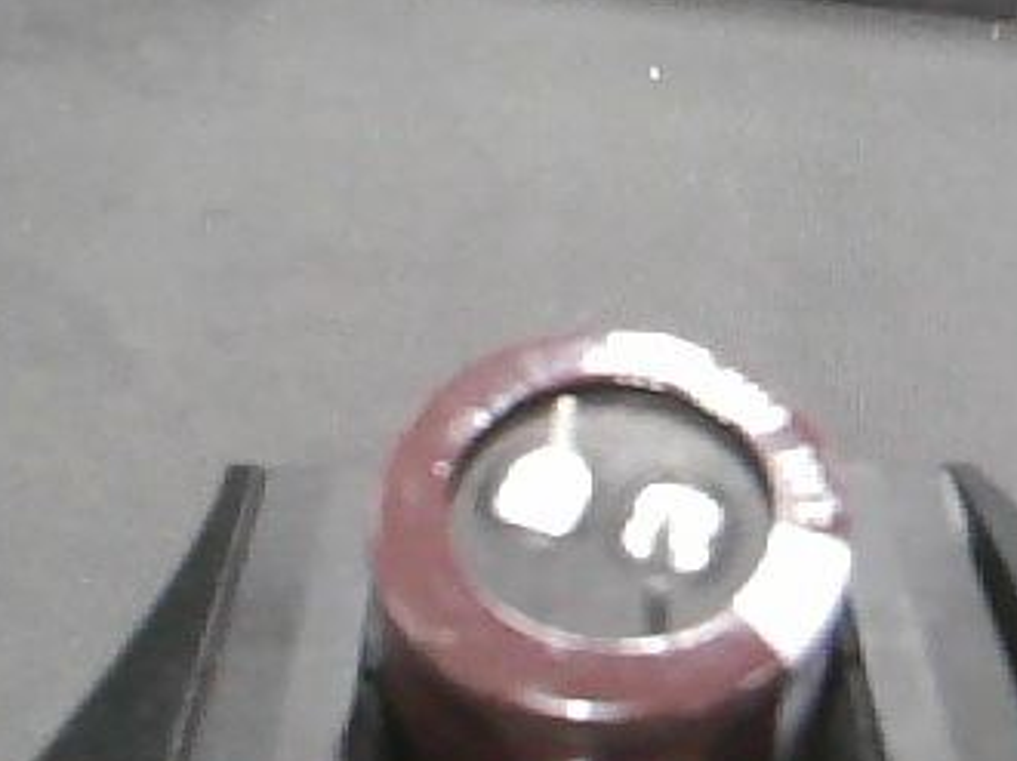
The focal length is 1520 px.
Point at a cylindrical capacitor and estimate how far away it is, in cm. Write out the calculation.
Pixel: (611, 537)
Opposite edges: (383, 642), (830, 642)
Size in the image = 830 - 383 = 447 px
Real size ~ 2.6 cm
Depth = focal length * real size / size in the image = 1520 * 2.6 / 447 = 8.8 cm
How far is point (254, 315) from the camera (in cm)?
67.3
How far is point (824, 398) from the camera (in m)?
0.638
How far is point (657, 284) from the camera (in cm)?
70.3
